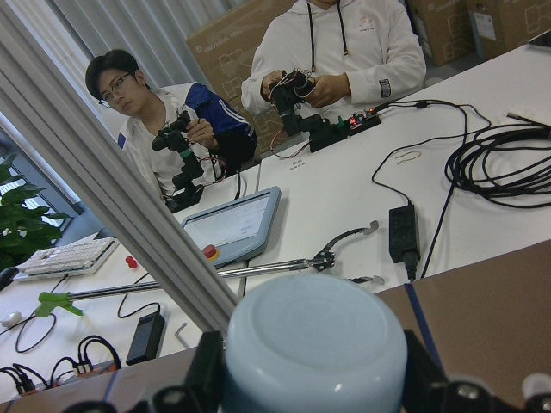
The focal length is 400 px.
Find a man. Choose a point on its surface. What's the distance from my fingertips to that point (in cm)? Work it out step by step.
Where the fingertips would meet: at (306, 350), depth ≈ 16.0 cm
Man: at (358, 46), depth ≈ 129.7 cm
Ahead = object depth - fingertip depth = 129.7 - 16.0 = 113.7 cm
Right of the fingertips ≈ 25.1 cm
Down from the fingertips ≈ -57.5 cm
Total distance = √(ahead² + right² + down²) = √(113.7² + 25.1² + (-57.5)²) = 129.9 cm
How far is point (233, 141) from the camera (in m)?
1.509
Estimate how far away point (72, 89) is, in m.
0.378
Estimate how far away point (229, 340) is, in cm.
13.1
